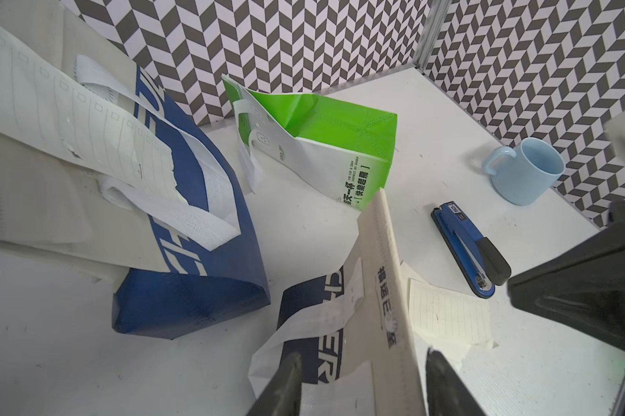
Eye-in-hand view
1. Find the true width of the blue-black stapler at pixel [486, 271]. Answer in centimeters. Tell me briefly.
Measured across, the blue-black stapler at pixel [486, 271] comes to 5.6 centimeters.
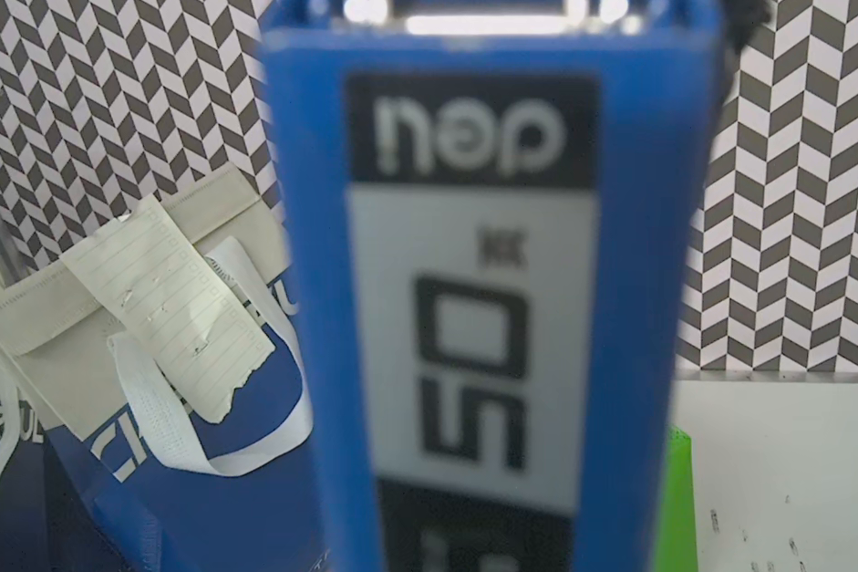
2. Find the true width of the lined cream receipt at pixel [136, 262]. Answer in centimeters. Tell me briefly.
Measured across, the lined cream receipt at pixel [136, 262] comes to 6.6 centimeters.
